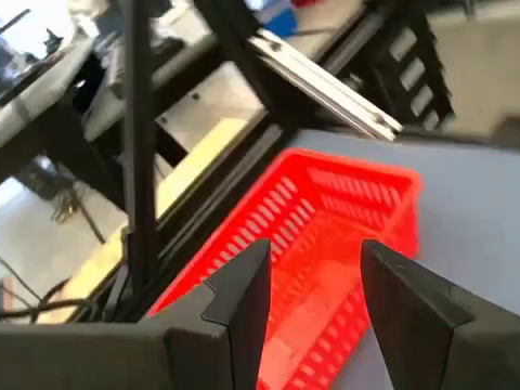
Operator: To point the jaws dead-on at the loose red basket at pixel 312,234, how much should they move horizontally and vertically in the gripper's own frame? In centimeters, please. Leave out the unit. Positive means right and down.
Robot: (1.2, 6.4)
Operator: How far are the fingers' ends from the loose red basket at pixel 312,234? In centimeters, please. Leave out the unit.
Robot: 16.5
